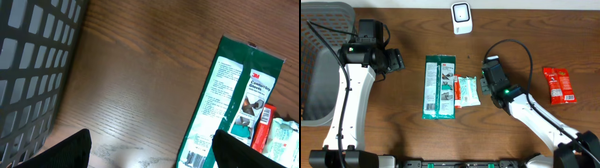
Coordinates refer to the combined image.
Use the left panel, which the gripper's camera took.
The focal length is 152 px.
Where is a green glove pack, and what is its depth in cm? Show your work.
Pixel: (233, 107)
Edges: (198, 100), (256, 122)
Size in pixels = √((256 - 198)² + (122 - 100)²) = 62 px
Physical size ≈ 12.3 cm
Depth = focal length · physical size / size in pixels = 152 · 12.3 / 62 = 30.2 cm
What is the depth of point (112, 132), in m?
0.304
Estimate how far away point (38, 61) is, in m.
0.169
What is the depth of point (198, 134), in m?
0.300
